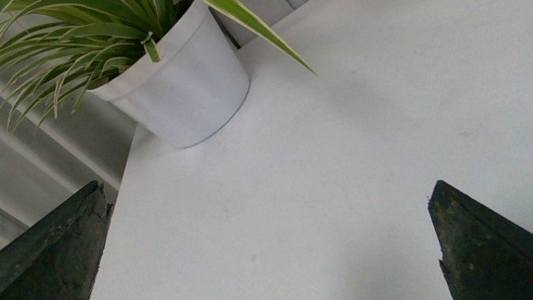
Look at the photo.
the white pot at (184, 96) left or right of hand: Left
fingertip approach distance the white pot: 307 mm
